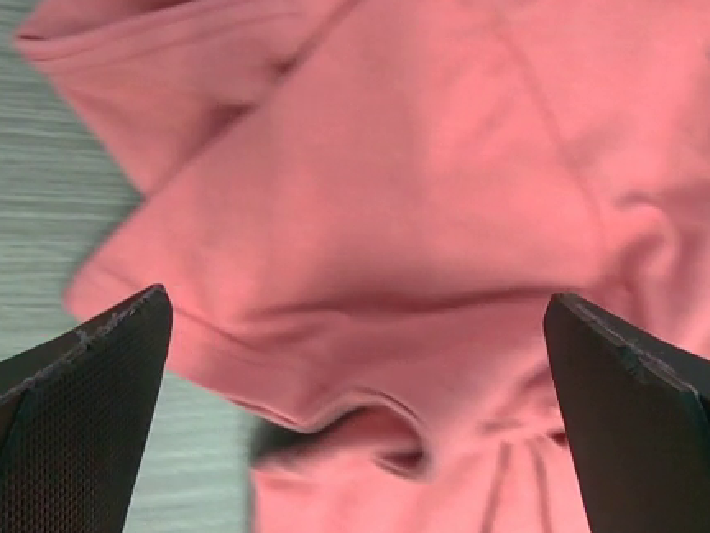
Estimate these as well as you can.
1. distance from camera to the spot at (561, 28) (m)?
Approximately 0.234m.
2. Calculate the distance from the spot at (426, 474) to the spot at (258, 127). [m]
0.135m
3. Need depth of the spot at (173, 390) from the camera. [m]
Somewhere near 0.240m.
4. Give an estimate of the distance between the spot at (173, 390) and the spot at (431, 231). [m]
roughly 0.112m
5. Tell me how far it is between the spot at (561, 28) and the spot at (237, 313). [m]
It comes to 0.160m.
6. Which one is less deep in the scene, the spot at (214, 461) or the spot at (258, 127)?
The spot at (258, 127) is the nearer one.
